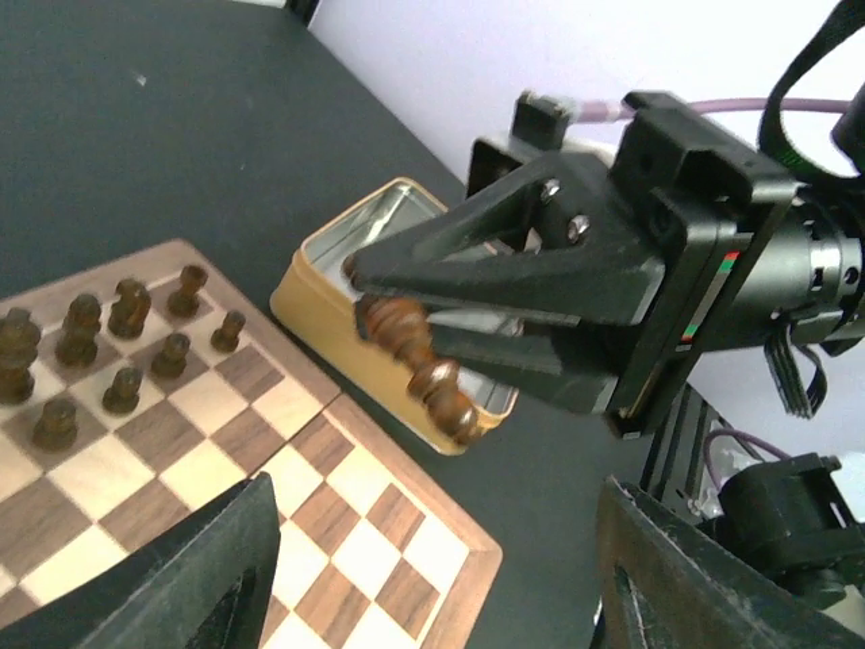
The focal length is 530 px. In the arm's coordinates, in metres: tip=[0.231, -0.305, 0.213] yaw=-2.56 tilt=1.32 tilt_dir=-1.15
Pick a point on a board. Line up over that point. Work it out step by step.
Board: at (385, 567)
Where the gripper would land: below the picture
Offset right in the picture: about 0.079 m
Offset up in the picture: about 0.070 m
Picture right, in the arm's axes = (cos(yaw), sin(yaw)) = (cos(-2.56), sin(-2.56)) = (-0.836, -0.549)
Picture up, in the arm's axes = (-sin(yaw), cos(yaw)) = (0.549, -0.836)
Move = offset right * picture right + offset up * picture up = 0.079 * (-0.836, -0.549) + 0.070 * (0.549, -0.836) = (-0.028, -0.102) m
New position = tip + move = (0.231, -0.305) + (-0.028, -0.102) = (0.203, -0.407) m
Length of the move = sqrt((-0.028)^2 + (-0.102)^2) = 0.106 m
Already lined up (within 0.02 m)? 0.106 >= 0.02, so no
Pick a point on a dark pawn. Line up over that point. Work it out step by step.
Dark pawn: at (122, 398)
Where the gripper would land: below the picture
Offset right in the picture: about -0.072 m
Offset up in the picture: about 0.106 m
Picture right, in the arm's axes = (cos(yaw), sin(yaw)) = (cos(-2.56), sin(-2.56)) = (-0.836, -0.549)
Picture up, in the arm's axes = (-sin(yaw), cos(yaw)) = (0.549, -0.836)
Move = offset right * picture right + offset up * picture up = -0.072 * (-0.836, -0.549) + 0.106 * (0.549, -0.836) = (0.118, -0.049) m
New position = tip + move = (0.231, -0.305) + (0.118, -0.049) = (0.349, -0.354) m
Length of the move = sqrt(0.118^2 + (-0.049)^2) = 0.128 m
Already lined up (within 0.02 m)? 0.128 >= 0.02, so no
